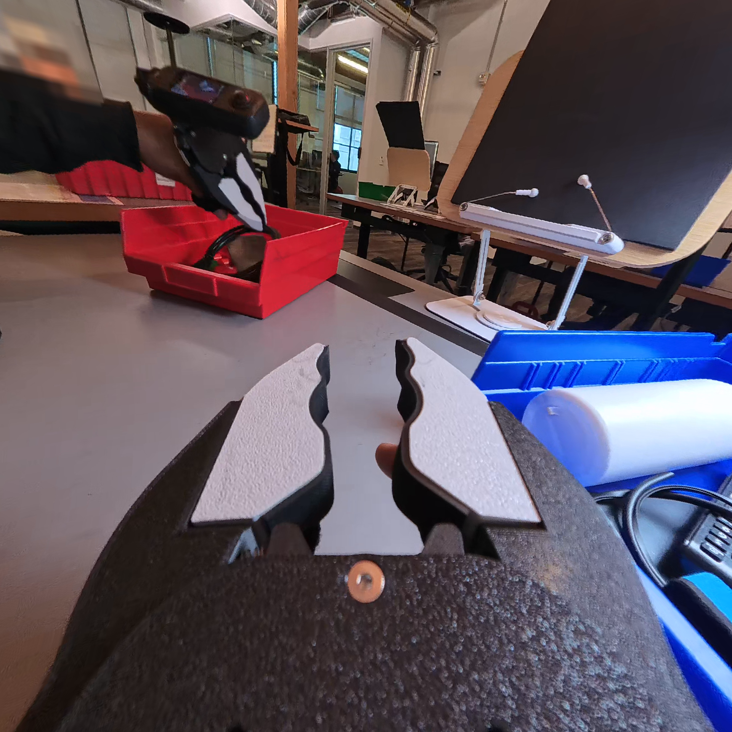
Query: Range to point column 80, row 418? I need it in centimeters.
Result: 23.3cm
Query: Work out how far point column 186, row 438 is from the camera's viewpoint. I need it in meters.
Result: 0.232m
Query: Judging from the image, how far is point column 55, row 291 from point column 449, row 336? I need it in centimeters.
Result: 53.2cm
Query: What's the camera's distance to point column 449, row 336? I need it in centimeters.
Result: 45.4cm
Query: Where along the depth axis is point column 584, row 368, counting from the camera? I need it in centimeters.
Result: 26.4cm
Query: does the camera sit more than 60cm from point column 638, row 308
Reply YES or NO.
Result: YES
